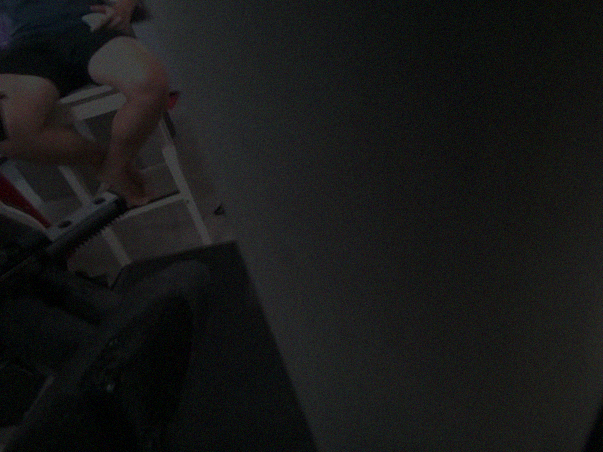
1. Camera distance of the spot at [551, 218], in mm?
60 mm.
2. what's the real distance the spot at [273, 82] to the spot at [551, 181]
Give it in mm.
55 mm.
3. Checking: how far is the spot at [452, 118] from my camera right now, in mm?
67 mm.
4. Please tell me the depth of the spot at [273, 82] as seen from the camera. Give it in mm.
72 mm.
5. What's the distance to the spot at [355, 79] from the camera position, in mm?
67 mm.
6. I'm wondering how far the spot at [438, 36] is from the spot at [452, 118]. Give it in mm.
14 mm.
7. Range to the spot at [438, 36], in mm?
62 mm.
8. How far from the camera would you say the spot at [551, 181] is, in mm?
72 mm.
